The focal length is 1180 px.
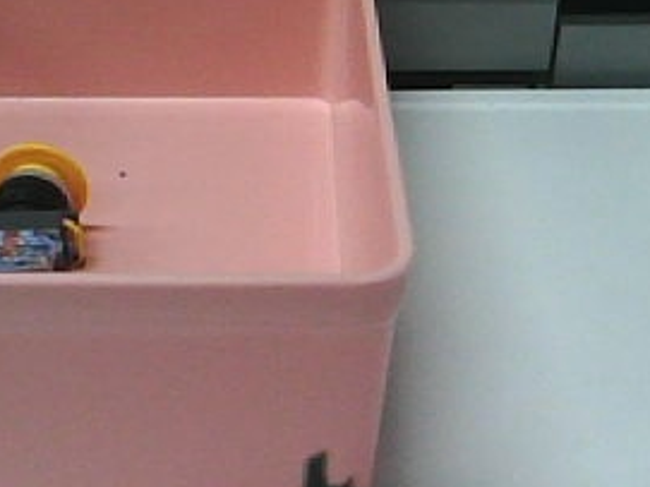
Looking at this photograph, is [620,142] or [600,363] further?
[620,142]

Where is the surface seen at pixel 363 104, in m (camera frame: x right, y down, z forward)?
(0.012, -0.045, 0.383)

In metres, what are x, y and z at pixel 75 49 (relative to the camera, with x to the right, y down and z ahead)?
(-0.117, -0.091, 0.553)

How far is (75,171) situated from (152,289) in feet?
0.647

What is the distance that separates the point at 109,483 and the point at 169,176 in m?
0.228

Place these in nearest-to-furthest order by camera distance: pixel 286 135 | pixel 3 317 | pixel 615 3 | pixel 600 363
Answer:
pixel 3 317, pixel 600 363, pixel 286 135, pixel 615 3

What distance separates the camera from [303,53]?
1.831 ft

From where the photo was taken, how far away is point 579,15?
585mm

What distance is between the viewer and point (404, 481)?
35.4 cm

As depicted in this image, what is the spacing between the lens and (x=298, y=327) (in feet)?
0.877

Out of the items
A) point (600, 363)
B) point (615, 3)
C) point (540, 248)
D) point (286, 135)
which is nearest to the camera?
point (600, 363)

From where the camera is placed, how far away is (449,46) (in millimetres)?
591

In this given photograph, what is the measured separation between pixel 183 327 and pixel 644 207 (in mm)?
282

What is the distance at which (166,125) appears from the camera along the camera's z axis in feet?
1.786

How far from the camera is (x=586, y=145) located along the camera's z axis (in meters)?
0.540

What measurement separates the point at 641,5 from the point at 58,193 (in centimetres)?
31.1

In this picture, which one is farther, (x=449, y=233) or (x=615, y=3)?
(x=615, y=3)

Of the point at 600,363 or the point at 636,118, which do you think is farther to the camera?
the point at 636,118

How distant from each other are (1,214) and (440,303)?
16.1 cm

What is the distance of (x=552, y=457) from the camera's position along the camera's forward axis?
36.4 cm

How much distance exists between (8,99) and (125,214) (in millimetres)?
127

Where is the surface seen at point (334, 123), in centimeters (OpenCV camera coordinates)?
(0.4, -5.5, 54.1)

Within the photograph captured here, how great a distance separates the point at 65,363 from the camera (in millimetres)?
272
